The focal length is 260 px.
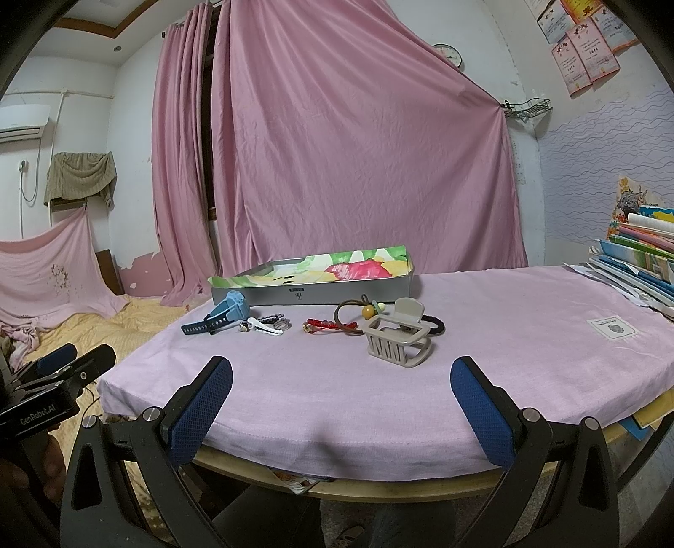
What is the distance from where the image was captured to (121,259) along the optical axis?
71.30 inches

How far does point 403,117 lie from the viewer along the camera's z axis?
3.310 feet

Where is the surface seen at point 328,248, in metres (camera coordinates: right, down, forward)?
(-0.047, -0.163, 1.183)

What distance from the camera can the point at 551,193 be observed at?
94.6cm

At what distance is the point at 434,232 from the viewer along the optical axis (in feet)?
3.630

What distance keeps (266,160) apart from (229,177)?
0.229 m

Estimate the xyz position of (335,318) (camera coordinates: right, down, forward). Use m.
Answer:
(-0.004, 0.040, 0.302)

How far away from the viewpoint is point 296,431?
0.500 ft

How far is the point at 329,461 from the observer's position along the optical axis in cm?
14.2

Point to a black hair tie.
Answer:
(434, 324)

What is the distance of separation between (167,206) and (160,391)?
179.0 centimetres

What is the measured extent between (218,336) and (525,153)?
1.540m

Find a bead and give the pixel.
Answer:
(369, 312)

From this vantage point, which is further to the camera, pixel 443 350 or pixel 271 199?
pixel 271 199

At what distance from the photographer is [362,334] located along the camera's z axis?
278mm

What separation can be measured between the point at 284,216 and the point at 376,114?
0.667 meters

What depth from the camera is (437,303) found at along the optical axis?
334 mm

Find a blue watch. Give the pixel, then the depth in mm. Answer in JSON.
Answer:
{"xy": [225, 314], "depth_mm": 322}

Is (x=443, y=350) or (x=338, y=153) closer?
(x=443, y=350)

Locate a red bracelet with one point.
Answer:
(324, 326)

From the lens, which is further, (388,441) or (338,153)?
(338,153)
